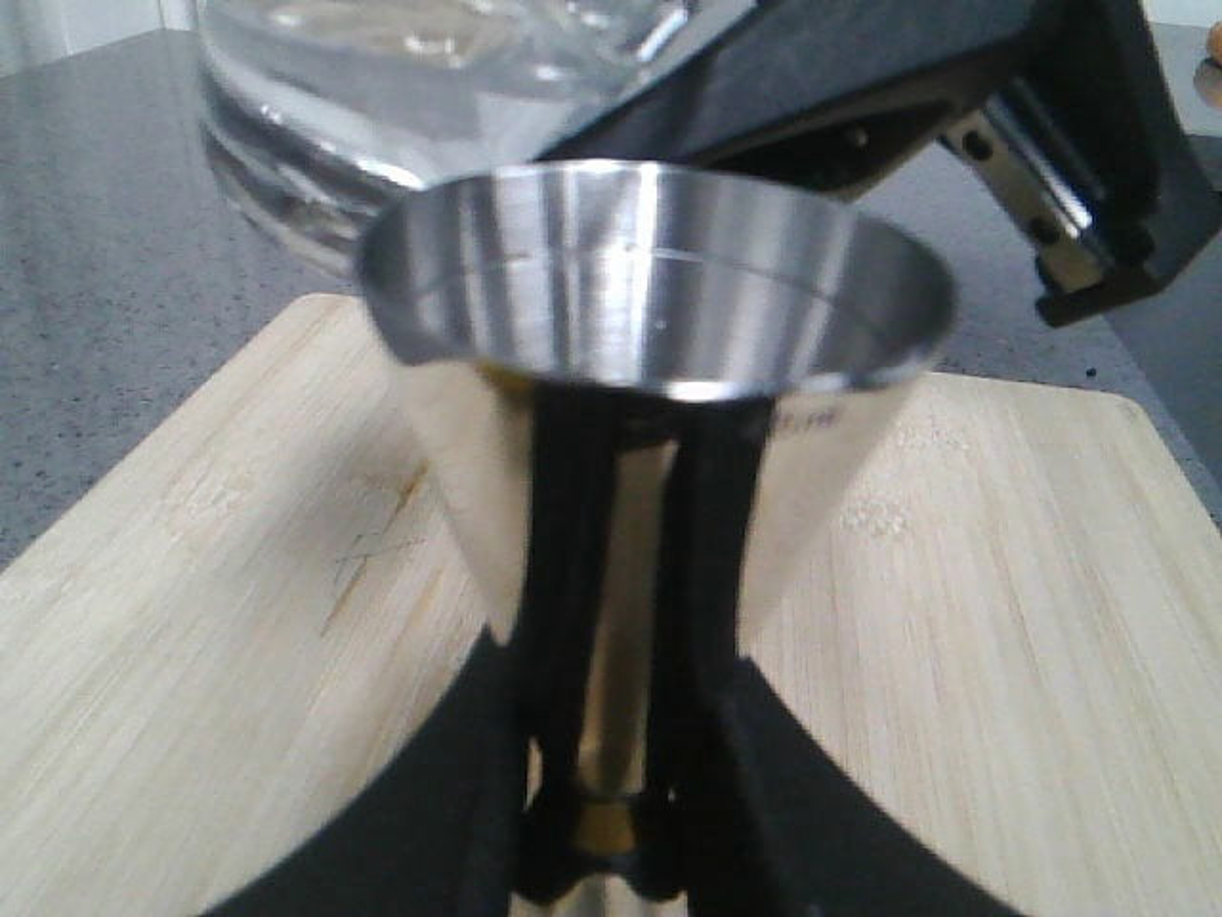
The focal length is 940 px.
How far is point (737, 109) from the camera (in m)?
0.099
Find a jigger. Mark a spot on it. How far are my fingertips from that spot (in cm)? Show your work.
Where the fingertips would meet: at (608, 687), depth ≈ 11.6 cm
Jigger: at (659, 358), depth ≈ 10.4 cm
Ahead = object depth - fingertip depth = 10.4 - 11.6 = -1.2 cm
Right of the fingertips ≈ 0.6 cm
Down from the fingertips ≈ -4.0 cm
Distance = sqrt(ahead^2 + right^2 + down^2) = sqrt((-1.2)^2 + 0.6^2 + (-4.0)^2) = 4.2 cm
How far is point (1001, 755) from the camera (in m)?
0.179
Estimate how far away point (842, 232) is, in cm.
9.2
